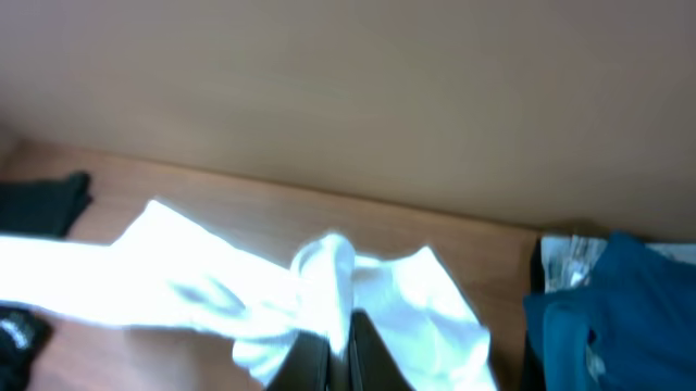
Find which of the surface at (252, 113) and the surface at (162, 143) lies farther from the camera. Answer in a sentence.
Of the surface at (252, 113) and the surface at (162, 143), the more remote from the camera is the surface at (162, 143).

Can you tell if the surface at (524, 209) is closer to the camera than the surface at (58, 110)?
Yes.

distance from the surface at (252, 113) to the surface at (58, 110)? Roughly is fine. Answer in a sentence.
The distance from the surface at (252, 113) to the surface at (58, 110) is 17 inches.

In terms of distance from the camera, does the surface at (115, 158) exceed the surface at (98, 345)?
Yes.

What's the distance from my viewpoint to the surface at (109, 190)? Roughly is fine. Answer in a sentence.
The distance between the lens and the surface at (109, 190) is 27 inches.

